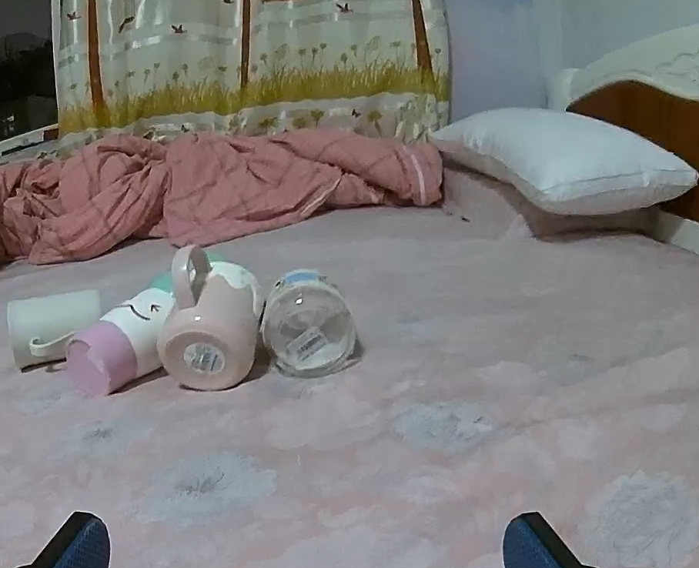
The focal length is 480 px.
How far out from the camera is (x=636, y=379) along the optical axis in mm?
353

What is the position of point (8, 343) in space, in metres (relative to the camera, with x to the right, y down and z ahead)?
(-0.468, 0.061, 0.525)

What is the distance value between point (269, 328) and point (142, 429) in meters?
0.140

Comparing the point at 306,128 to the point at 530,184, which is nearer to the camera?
the point at 530,184

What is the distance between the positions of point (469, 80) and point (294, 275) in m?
1.268

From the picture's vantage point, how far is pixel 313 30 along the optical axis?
4.160 ft

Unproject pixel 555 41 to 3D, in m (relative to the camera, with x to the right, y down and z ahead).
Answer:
(0.731, -0.890, 1.412)

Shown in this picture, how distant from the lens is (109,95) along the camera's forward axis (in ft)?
4.227

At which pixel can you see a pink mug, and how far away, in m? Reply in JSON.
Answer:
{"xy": [205, 332], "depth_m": 0.362}

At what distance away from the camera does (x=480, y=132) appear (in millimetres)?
1091

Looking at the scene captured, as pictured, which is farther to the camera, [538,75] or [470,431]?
[538,75]

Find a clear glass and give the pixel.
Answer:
[312, 324]

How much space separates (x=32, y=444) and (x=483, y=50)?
1.603 meters

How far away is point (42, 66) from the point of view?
4.582 ft

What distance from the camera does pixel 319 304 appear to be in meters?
0.406

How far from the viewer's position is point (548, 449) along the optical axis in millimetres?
272

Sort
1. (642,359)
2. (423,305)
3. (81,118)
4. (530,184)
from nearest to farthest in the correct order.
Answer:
(642,359), (423,305), (530,184), (81,118)

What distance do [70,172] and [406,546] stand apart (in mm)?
1234

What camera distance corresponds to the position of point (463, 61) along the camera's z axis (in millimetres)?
1411

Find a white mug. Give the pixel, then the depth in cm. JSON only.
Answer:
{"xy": [48, 325], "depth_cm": 43.8}
